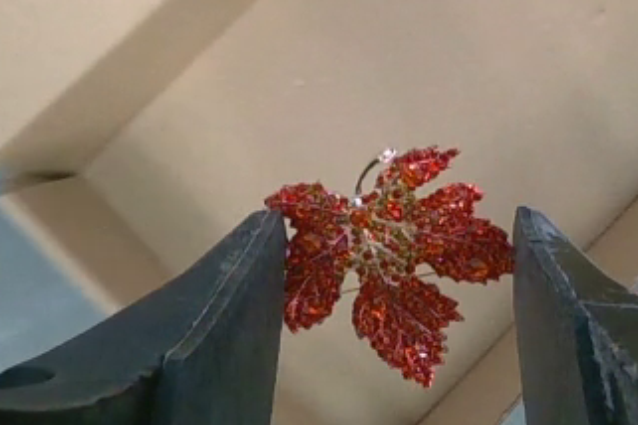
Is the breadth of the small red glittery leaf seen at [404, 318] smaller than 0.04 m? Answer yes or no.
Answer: yes
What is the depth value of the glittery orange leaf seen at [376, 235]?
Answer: 0.144 m
